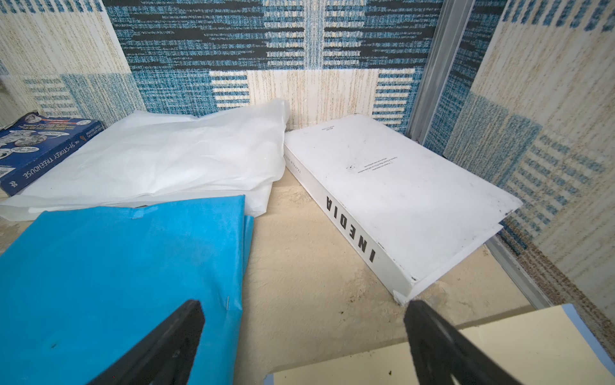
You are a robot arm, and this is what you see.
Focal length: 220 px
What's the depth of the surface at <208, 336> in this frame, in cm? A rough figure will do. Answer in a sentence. The depth of the surface at <208, 336> is 16cm.
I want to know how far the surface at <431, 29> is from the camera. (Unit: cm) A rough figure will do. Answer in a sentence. The camera is separated from the surface at <431, 29> by 38cm.
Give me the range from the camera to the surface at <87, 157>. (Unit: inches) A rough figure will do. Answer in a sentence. The camera is separated from the surface at <87, 157> by 12in.
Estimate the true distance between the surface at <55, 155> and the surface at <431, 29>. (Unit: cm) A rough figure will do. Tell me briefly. Straight-line distance, the surface at <55, 155> to the surface at <431, 29>: 67cm.
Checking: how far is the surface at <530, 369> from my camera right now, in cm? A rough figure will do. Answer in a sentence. Looking through the camera, the surface at <530, 369> is about 16cm away.
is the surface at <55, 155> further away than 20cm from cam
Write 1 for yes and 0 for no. 1
